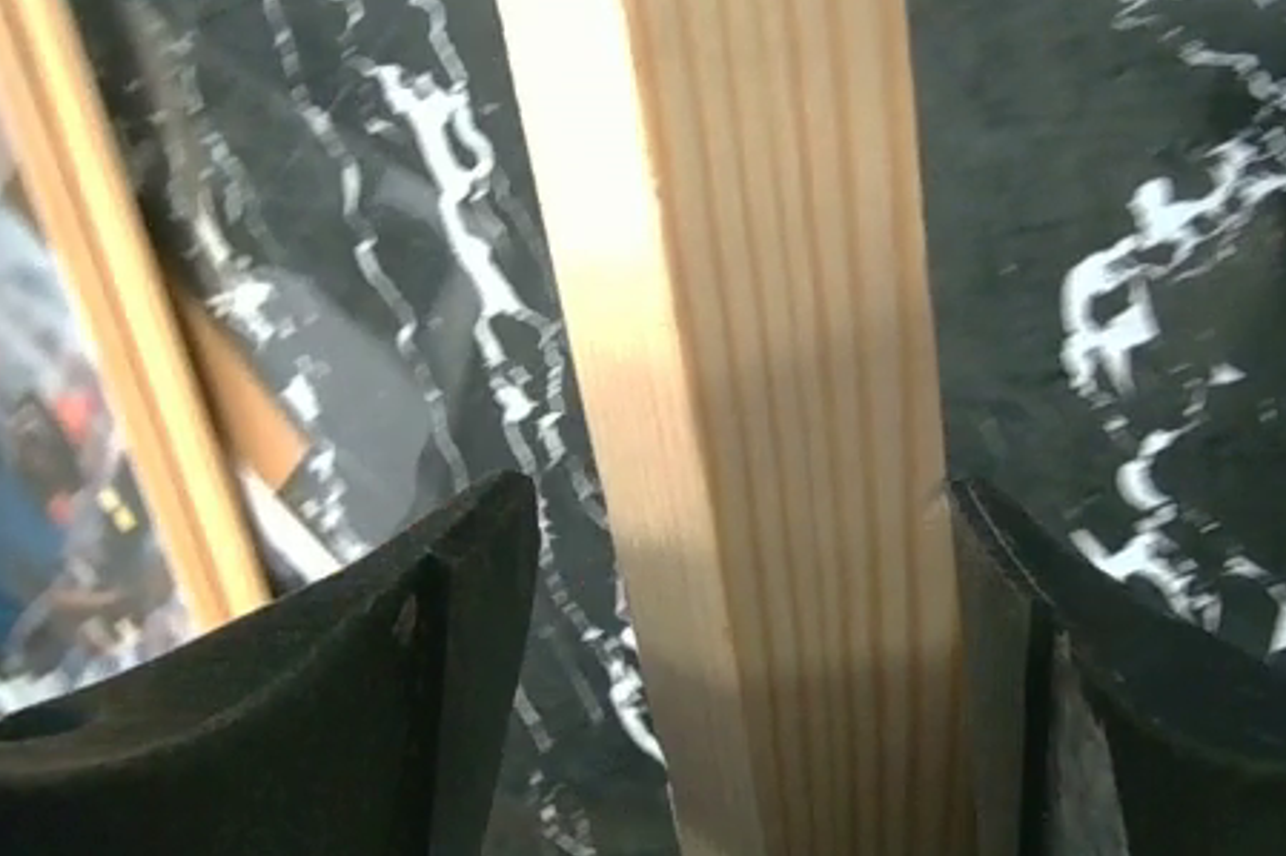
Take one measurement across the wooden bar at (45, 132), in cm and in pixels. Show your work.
Physical size ≈ 2.3 cm
Opposite edges: (13, 144), (102, 112)
Size in the image = √((102 - 13)² + (144 - 112)²) = 95 px
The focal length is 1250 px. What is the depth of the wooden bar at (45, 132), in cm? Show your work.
Distance from the camera = focal length × physical size / size in the image = 1250 × 2.3 / 95 = 30.3 cm
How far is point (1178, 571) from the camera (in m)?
0.235
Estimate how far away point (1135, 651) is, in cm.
8.8
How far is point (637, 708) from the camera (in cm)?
33.6
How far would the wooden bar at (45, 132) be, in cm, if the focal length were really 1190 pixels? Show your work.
Distance from the camera = focal length × physical size / size in the image = 1190 × 2.3 / 95 = 28.8 cm
